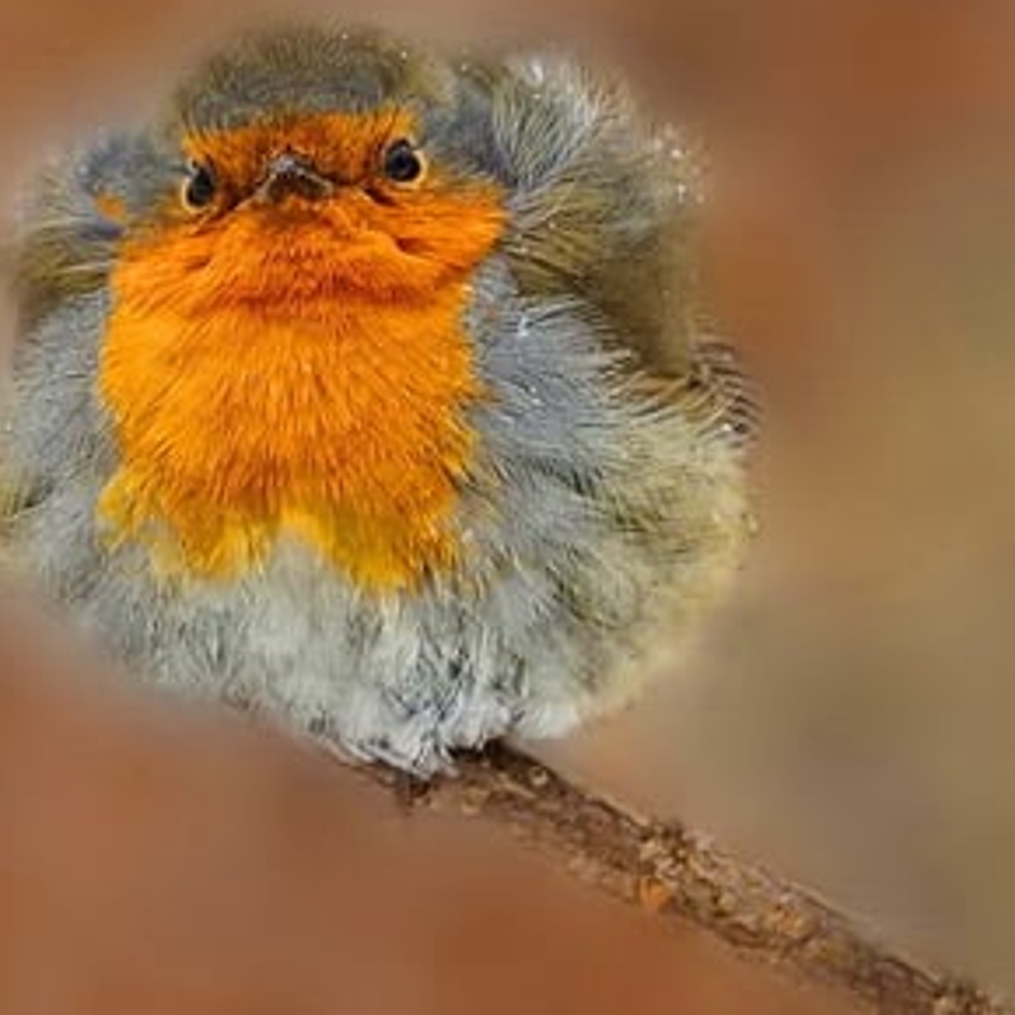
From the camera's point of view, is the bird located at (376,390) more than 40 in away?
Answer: Nope
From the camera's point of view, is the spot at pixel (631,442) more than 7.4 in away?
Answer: Yep
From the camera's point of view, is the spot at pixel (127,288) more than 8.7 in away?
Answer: Yep
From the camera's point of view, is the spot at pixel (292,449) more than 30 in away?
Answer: Nope
